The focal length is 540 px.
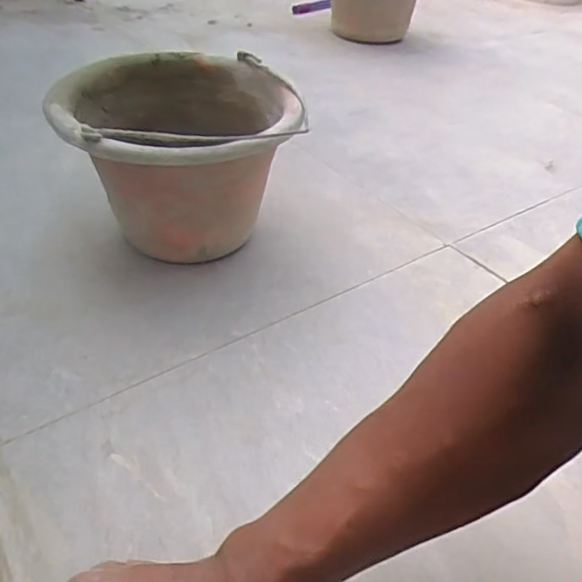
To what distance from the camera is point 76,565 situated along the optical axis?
348mm

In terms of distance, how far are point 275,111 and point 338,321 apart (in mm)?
236

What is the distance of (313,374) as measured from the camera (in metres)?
0.488

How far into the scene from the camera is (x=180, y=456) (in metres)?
0.412

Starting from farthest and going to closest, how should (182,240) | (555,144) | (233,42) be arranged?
(233,42) → (555,144) → (182,240)

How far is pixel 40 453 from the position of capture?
404mm

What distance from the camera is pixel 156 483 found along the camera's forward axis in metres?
0.395

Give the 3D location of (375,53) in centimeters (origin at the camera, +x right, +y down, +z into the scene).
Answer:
(19.2, -53.6, 123.0)

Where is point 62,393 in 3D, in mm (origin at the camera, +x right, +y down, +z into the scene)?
(-188, 84, 447)

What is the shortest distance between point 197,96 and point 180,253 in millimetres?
196

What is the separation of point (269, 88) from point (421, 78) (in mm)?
643

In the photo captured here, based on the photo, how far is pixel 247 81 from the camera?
0.616 m

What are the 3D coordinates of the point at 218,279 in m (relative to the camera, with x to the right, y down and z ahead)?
(-0.076, -0.012, 0.572)

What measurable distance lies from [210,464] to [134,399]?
8.9cm

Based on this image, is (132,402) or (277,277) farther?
(277,277)

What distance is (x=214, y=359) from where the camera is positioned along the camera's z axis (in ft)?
1.604

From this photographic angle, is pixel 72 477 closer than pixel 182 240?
Yes

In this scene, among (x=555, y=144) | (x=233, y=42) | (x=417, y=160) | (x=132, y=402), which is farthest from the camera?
(x=233, y=42)

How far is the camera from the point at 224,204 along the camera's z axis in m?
0.525

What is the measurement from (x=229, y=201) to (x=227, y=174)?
4.4 centimetres

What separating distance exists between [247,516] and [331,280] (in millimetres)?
275

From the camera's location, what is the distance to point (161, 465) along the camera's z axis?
405mm

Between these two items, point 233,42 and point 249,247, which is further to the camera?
point 233,42
